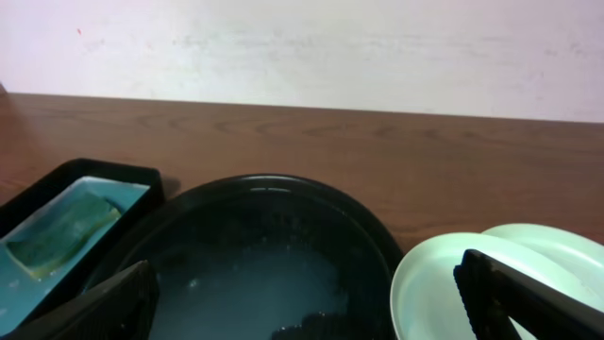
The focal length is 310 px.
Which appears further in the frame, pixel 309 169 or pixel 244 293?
pixel 309 169

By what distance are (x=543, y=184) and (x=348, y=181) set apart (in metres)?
0.288

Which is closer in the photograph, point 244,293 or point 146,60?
point 244,293

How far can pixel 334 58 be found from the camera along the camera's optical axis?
0.613 m

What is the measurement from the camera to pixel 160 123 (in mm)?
670

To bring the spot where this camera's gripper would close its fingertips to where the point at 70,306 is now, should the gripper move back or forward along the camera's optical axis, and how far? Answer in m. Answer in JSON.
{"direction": "back", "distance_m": 0.029}

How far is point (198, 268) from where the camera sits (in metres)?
0.367

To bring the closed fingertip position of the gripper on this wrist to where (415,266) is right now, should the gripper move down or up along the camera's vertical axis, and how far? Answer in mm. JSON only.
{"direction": "down", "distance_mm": 67}

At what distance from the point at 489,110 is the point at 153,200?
25.10 inches

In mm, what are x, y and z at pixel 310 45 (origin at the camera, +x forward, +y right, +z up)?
(608, 23, 244)

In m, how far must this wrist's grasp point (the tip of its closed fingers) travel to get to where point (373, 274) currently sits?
0.278

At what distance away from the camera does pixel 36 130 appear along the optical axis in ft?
2.214

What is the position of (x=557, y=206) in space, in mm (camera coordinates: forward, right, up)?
(417, 355, -52)

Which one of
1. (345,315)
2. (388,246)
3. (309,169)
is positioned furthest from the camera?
(309,169)

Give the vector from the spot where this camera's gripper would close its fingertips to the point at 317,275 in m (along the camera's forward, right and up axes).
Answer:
(0.256, 0.021, -0.087)

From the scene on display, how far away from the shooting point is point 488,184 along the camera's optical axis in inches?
18.08

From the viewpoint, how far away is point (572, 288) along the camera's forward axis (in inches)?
11.22

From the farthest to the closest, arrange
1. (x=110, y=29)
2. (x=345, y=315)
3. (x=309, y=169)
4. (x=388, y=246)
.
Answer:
(x=110, y=29)
(x=309, y=169)
(x=388, y=246)
(x=345, y=315)

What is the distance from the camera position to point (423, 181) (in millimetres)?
471

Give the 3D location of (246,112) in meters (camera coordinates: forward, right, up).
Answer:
(0.683, -0.117, 0.124)

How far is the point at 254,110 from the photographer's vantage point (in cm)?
69.4

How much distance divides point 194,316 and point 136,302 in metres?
0.271

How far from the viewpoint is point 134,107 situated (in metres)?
0.743

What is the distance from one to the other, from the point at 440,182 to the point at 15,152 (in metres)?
0.798

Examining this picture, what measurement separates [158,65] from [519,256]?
2.487 feet

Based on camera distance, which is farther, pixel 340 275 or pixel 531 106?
pixel 531 106

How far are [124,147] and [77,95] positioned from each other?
1.203 ft
